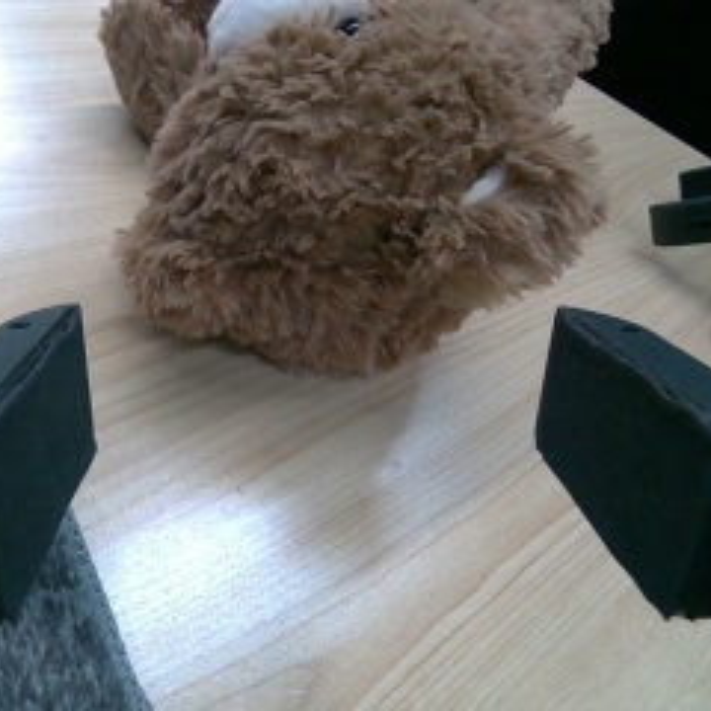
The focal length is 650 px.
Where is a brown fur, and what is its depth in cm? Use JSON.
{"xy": [309, 250], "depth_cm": 18.7}
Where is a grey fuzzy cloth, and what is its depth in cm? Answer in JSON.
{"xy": [42, 662], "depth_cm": 14.2}
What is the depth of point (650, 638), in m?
0.20
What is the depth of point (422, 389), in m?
0.24
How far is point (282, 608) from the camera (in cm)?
17.6
